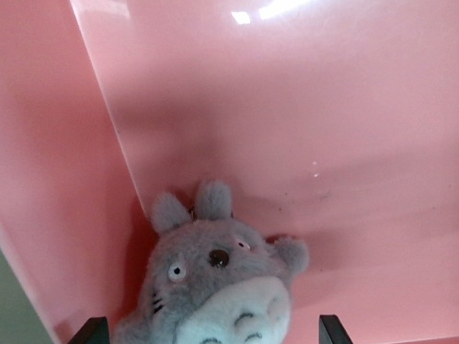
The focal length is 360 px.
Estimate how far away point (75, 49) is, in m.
0.180
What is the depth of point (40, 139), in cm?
14.8
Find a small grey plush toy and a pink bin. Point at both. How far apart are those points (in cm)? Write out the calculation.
Small grey plush toy: at (212, 315), depth ≈ 16.8 cm
Pink bin: at (355, 99), depth ≈ 19.1 cm
Difference across the image ≈ 13.2 cm
Depth difference = 19.1 - 16.8 = 2.3 cm
Distance = sqrt(difference across the image^2 + depth difference^2) = sqrt(13.2^2 + 2.3^2) = 13.4 cm
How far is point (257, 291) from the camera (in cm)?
17.7
